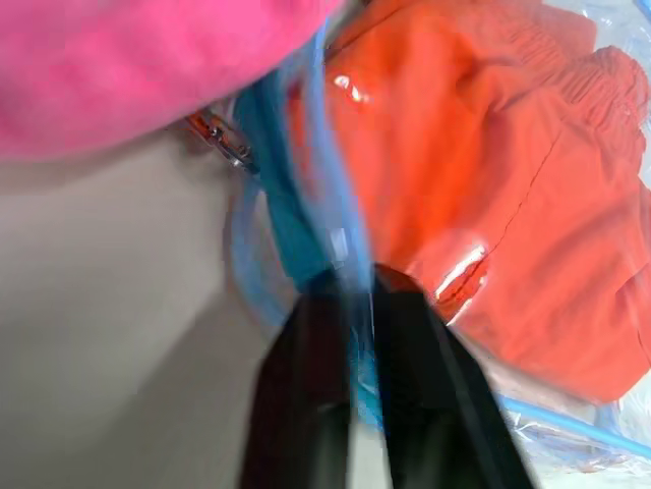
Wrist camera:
In this image, is pixel (139, 331) over 20 centimetres away from the camera?
A) Yes
B) No
Answer:
B) No
farther from camera: pixel (419, 166) or pixel (582, 80)?
A) pixel (582, 80)
B) pixel (419, 166)
Answer:
A) pixel (582, 80)
Which one is less deep in the scene, pixel (631, 60) or pixel (521, 272)?
A) pixel (521, 272)
B) pixel (631, 60)
Answer:
A) pixel (521, 272)
What's the camera depth reading for pixel (623, 156)?
A) 17.3 centimetres
B) 44.6 centimetres
C) 71.6 centimetres
D) 27.8 centimetres
Answer:
A) 17.3 centimetres
